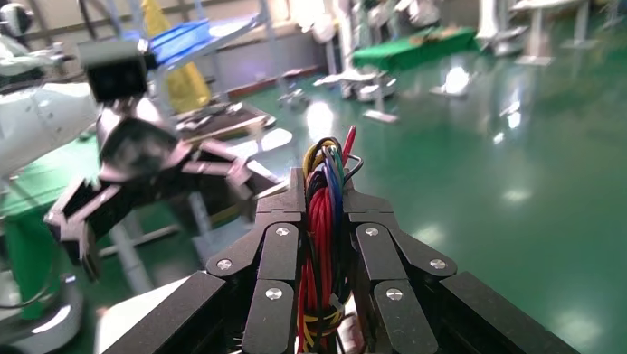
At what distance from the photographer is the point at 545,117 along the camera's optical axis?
10.605 ft

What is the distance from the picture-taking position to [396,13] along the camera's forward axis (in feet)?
14.256

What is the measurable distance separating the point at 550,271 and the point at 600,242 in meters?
0.326

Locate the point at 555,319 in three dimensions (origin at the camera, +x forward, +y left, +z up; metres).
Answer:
(1.533, -0.915, -0.542)

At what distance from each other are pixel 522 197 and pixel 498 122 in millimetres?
1196

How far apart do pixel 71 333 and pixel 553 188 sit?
2658 millimetres

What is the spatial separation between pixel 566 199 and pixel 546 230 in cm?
34.3

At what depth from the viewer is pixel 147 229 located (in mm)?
2643

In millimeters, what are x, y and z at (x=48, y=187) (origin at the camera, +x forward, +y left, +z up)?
(1349, 942, -37)

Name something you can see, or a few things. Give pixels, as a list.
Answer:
- wires [323, 217]

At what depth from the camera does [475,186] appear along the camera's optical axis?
2485 mm

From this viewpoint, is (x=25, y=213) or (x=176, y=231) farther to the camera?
(x=176, y=231)

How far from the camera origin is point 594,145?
2.677 metres

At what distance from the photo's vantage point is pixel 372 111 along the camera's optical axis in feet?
13.269

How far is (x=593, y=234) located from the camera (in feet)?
6.299

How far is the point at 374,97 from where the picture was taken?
14.646 feet

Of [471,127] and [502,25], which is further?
[502,25]
